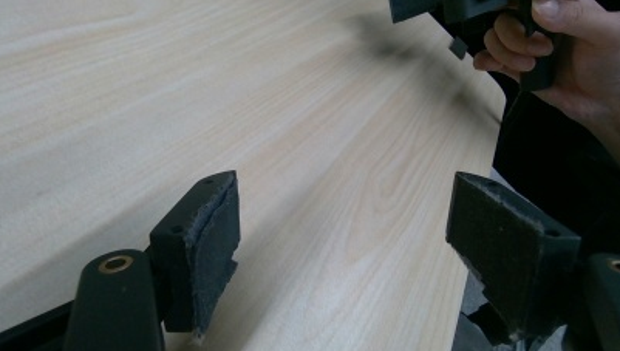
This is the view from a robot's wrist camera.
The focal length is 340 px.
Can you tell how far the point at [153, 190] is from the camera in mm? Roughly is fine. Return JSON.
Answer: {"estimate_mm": 130}
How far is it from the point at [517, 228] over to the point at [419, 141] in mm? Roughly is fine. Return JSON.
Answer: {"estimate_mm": 181}
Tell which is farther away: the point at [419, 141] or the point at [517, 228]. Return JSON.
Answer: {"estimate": "point at [419, 141]"}
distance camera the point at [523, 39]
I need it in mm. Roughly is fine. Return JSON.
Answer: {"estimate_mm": 248}
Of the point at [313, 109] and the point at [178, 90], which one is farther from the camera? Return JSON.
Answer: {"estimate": "point at [313, 109]"}
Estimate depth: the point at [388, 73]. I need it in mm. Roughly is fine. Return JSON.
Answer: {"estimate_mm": 274}
